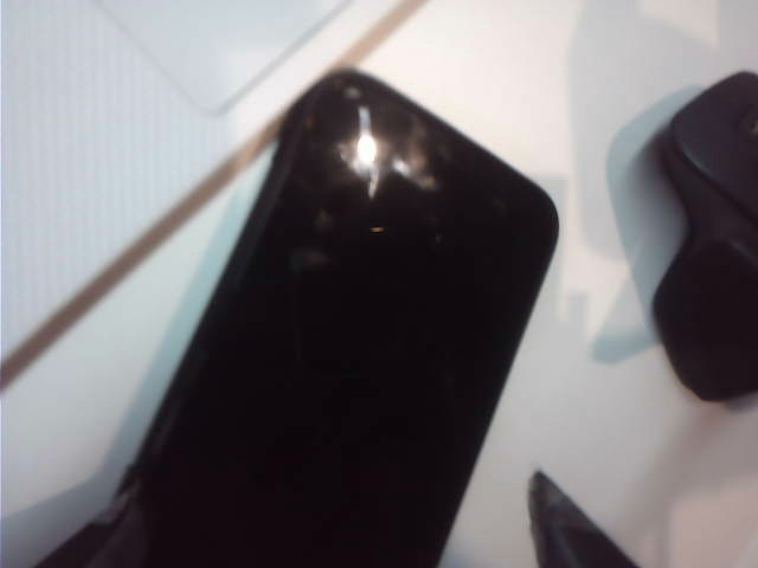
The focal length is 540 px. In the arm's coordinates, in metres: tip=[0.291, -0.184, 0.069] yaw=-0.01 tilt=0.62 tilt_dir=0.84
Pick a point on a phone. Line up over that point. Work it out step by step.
Phone: at (357, 356)
Spot straight below the gripper: (288, 441)
Offset right in the picture ≈ 0.017 m
Offset up in the picture ≈ 0.019 m
Picture right, in the arm's axes = (cos(yaw), sin(yaw)) = (cos(-0.01), sin(-0.01)) = (1.000, -0.010)
Picture up, in the arm's axes = (-sin(yaw), cos(yaw)) = (0.010, 1.000)
Move = offset right × picture right + offset up × picture up = 0.017 × (1.000, -0.010) + 0.019 × (0.010, 1.000) = (0.017, 0.019) m
New position = tip + move = (0.291, -0.184) + (0.017, 0.019) = (0.308, -0.165) m
Length of the move = √(0.017² + 0.019²) = 0.025 m
Lined up before the move (within 0.02 m)? 0.025 ≥ 0.02, so no
